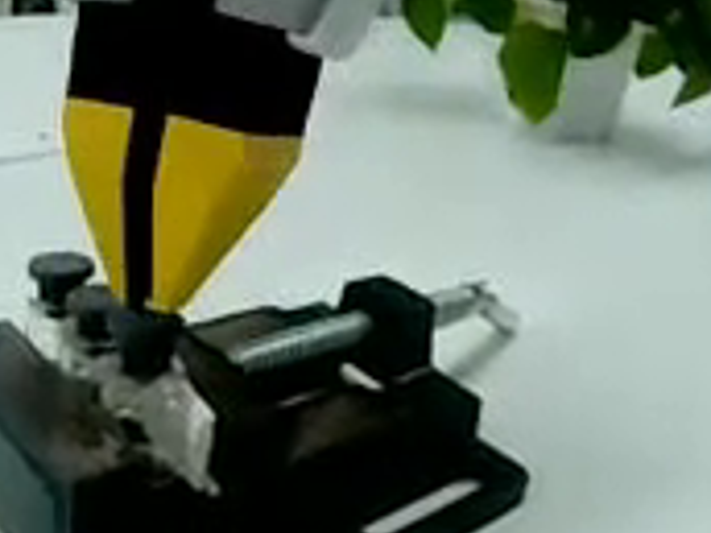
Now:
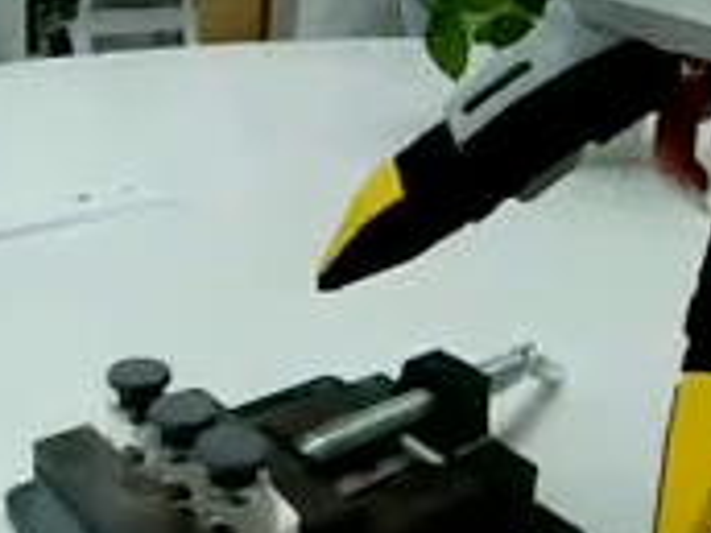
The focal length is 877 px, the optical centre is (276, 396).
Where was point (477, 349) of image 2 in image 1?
[426, 285]
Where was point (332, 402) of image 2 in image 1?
[268, 324]
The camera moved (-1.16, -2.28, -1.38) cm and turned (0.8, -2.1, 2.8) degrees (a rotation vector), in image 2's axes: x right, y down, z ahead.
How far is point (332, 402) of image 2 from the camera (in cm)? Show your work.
Match in image 1: (268, 324)
Lens distortion: small
Corrected for the turn = (268, 324) rotated by (-0.8, 2.1, -2.8) degrees = (297, 336)
Shift in y = 336 − 402 = -66 px
Pixels from centre = 336 − 396 = -60 px
Depth = (focal length × move down − pixels from centre × move ahead) ÷ shift = (877 × (-2.28) − (-60) × (-1.38)) ÷ (-66) = (-1999.56 − 82.8) ÷ (-66) = -2082.36 ÷ (-66) = 31.6 cm
